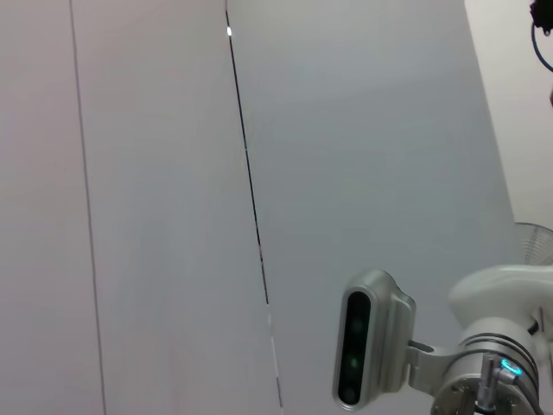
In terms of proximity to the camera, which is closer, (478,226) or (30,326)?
(30,326)

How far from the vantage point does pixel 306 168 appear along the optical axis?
0.899 metres

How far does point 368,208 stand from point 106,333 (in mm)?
470

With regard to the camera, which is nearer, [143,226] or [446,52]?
[143,226]

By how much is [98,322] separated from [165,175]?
0.234 m

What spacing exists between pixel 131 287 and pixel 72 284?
87 millimetres

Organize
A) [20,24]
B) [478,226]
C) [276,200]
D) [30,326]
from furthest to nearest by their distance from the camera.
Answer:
[276,200], [478,226], [20,24], [30,326]

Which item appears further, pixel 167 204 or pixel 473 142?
pixel 473 142

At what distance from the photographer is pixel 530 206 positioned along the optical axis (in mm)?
2528

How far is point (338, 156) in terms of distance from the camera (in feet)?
2.887

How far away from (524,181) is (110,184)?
2390 mm

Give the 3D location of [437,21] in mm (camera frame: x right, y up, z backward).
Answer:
(263, 298, -839)

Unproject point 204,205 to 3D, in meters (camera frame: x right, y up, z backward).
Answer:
(-0.098, 0.007, -0.774)

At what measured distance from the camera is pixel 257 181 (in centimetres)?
92.9

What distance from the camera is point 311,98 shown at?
90.9 cm

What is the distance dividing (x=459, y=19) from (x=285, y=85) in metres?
0.296

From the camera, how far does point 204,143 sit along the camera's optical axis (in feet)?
2.678

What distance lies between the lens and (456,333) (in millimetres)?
785

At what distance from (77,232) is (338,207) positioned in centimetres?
45.9

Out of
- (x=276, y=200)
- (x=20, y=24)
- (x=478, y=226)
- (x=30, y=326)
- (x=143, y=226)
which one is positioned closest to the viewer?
(x=30, y=326)

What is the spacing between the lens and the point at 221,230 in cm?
80.6

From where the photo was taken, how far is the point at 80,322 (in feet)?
1.655

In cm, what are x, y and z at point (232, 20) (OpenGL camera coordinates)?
(-7.2, 35.0, -97.7)
